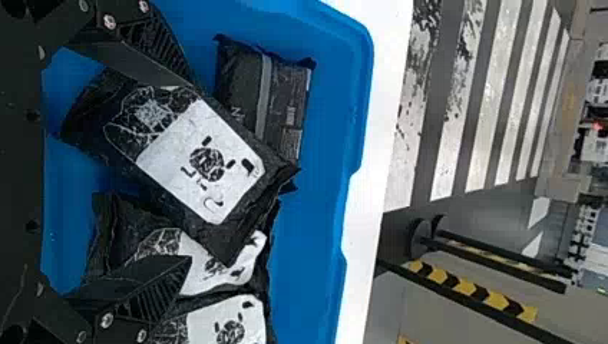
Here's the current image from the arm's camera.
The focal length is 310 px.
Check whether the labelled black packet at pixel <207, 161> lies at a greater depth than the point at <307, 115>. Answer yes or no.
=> no
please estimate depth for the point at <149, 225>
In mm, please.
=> 199 mm
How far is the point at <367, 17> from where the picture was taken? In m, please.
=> 0.362 m
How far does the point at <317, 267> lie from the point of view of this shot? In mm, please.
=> 292 mm
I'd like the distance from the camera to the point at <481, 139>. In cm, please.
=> 294.6 cm
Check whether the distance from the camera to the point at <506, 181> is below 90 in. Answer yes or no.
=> no
